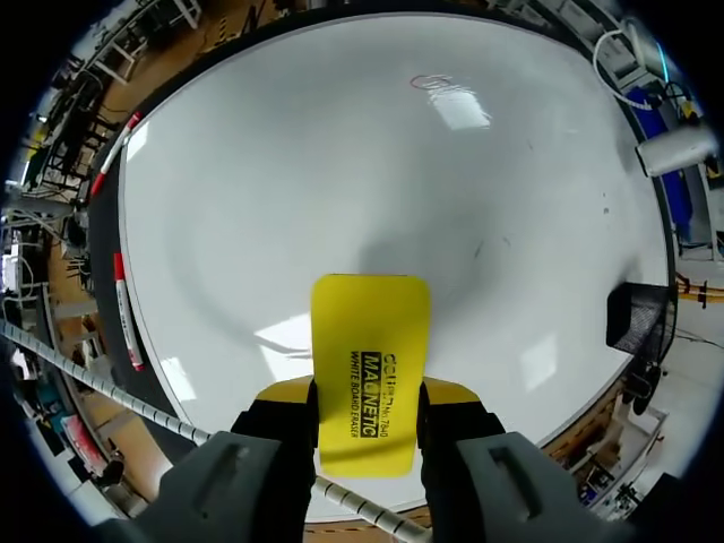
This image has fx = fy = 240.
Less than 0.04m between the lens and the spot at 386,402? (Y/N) N
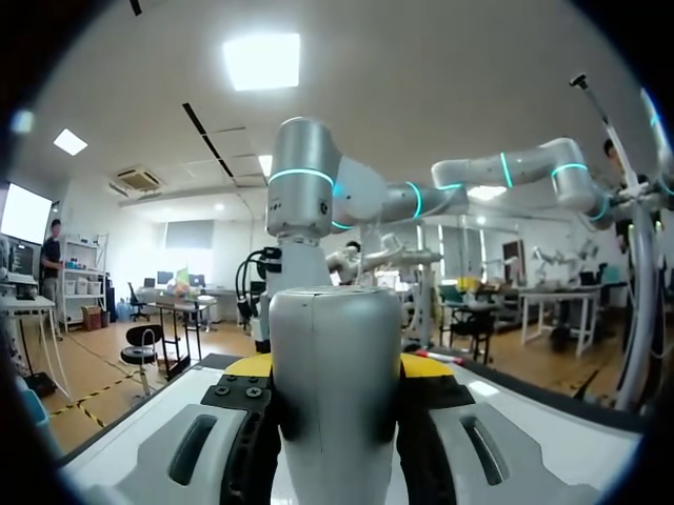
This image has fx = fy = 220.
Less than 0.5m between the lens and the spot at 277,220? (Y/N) Y
